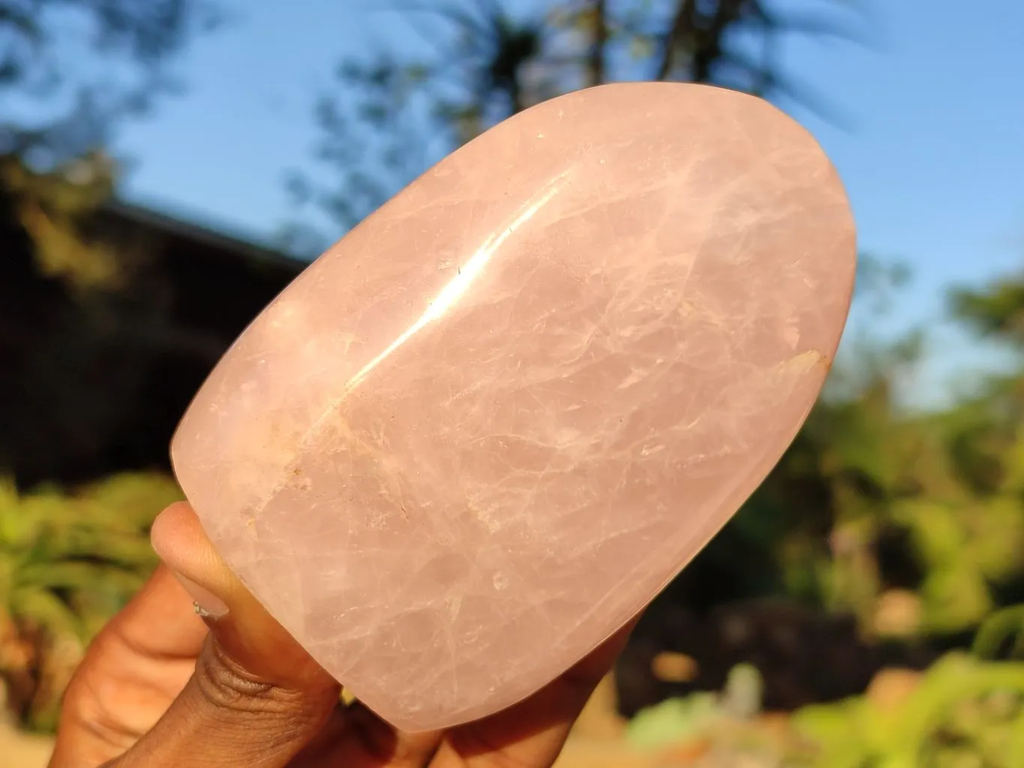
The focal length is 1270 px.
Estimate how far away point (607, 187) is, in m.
0.20
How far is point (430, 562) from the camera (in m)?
0.20
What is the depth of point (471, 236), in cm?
20.2
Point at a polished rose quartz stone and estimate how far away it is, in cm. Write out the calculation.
Location: (525, 390)
Opposite edges: (274, 616), (812, 139)
Size in pixels = sqrt((812 - 274)**2 + (616 - 139)**2) = 719 px
Actual size ~ 11.5 cm
Distance = focal length * actual size / size in pixels = 1270 * 11.5 / 719 = 20.3 cm
